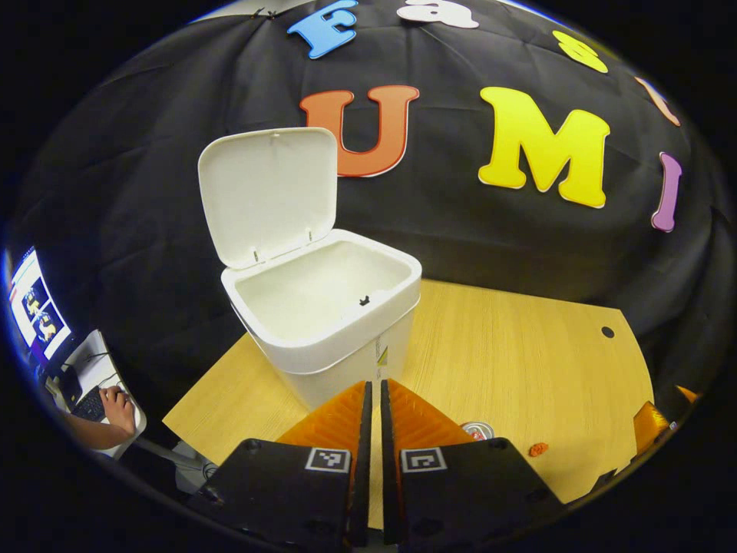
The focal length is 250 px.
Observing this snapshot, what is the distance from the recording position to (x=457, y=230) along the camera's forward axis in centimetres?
57.0

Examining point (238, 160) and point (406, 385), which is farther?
point (406, 385)

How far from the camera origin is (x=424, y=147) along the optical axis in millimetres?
487

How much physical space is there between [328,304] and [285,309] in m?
0.080

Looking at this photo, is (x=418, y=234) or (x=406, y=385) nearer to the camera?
(x=406, y=385)

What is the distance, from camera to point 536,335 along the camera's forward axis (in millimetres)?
480

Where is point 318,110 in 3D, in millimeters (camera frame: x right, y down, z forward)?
(-136, -491, 495)

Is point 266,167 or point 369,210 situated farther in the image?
point 369,210

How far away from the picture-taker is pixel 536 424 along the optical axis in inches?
10.99

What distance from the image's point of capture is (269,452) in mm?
60

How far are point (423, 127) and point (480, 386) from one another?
25.14 inches

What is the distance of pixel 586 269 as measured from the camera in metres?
0.483

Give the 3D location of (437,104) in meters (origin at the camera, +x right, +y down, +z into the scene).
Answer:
(0.150, -0.455, 0.420)

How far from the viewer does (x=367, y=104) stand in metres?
0.462

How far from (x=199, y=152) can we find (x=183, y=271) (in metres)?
0.414

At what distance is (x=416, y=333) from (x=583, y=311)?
555 mm

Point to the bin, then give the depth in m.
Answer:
(330, 330), 0.187 m

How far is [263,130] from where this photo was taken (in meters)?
0.222
